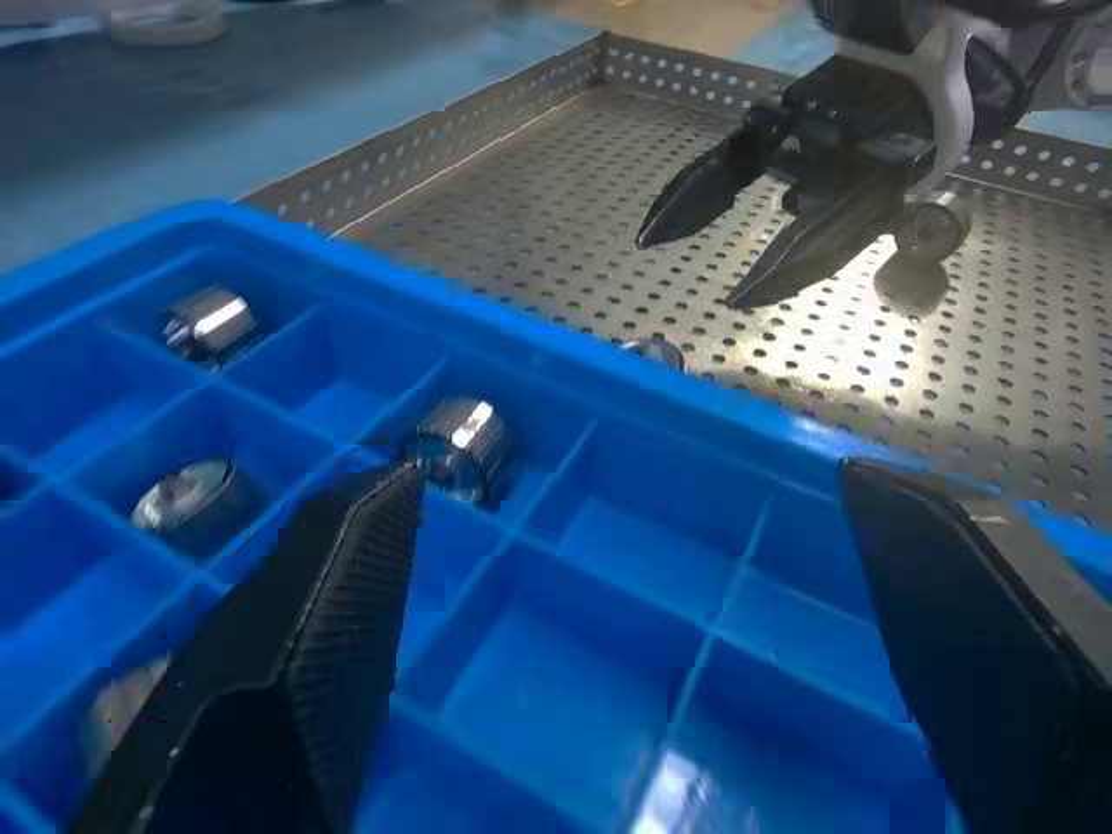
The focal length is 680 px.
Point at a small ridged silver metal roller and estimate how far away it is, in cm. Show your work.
Position in the image: (461, 443)
Edges: (429, 414), (504, 484)
Span in the image = √((504 − 429)² + (484 − 414)²) = 103 px
Real span ≈ 3.2 cm
Distance = focal length × real span ÷ span in the image = 680 × 3.2 ÷ 103 = 21.1 cm
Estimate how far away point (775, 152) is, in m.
0.265
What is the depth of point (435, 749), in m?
0.141
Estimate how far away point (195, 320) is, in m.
0.233
